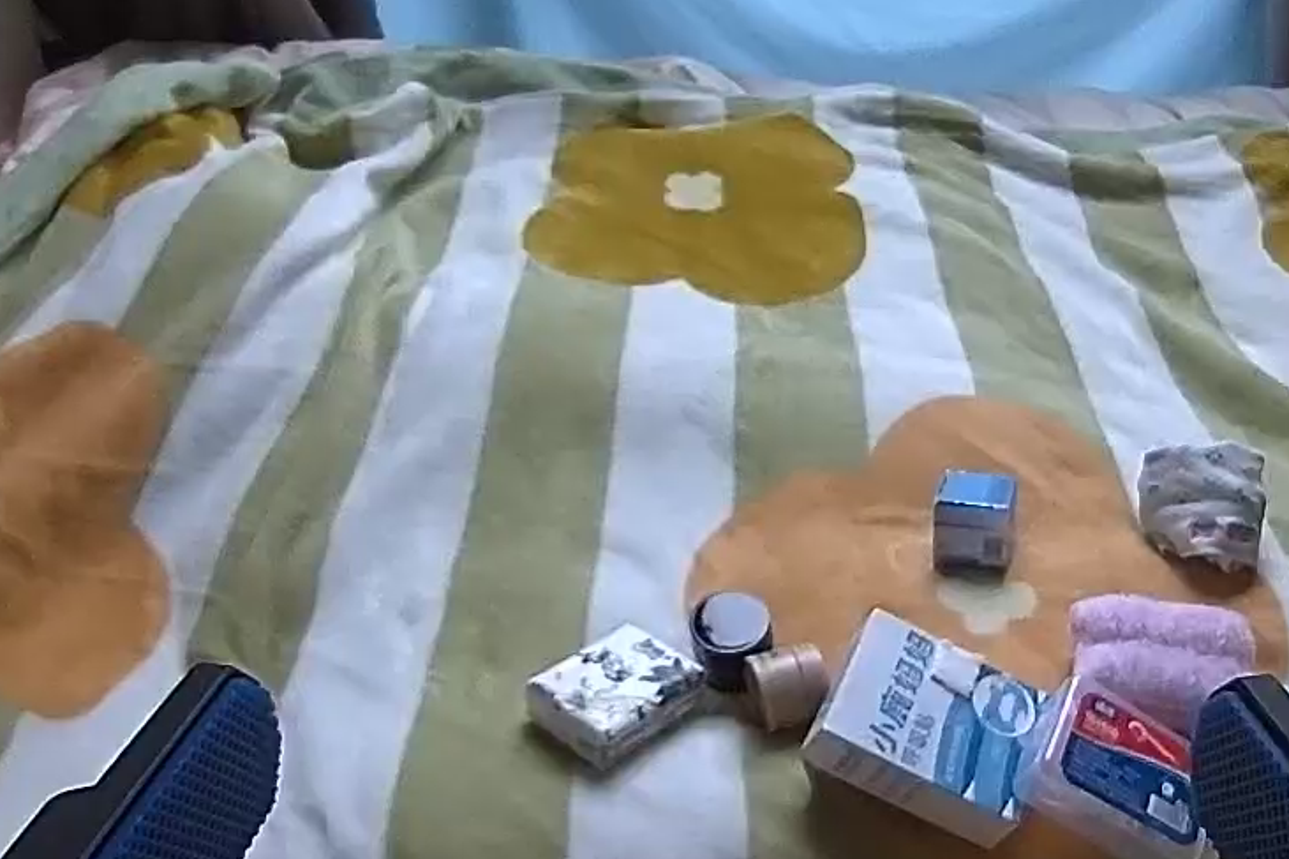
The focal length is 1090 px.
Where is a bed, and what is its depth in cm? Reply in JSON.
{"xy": [387, 385], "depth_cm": 60.0}
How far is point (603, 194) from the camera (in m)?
0.806
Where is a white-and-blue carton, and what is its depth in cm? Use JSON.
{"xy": [914, 729], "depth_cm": 38.7}
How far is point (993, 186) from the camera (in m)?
0.831
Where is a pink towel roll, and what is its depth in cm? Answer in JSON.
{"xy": [1161, 642], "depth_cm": 41.8}
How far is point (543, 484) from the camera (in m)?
0.561
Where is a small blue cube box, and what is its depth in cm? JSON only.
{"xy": [977, 519], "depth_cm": 50.0}
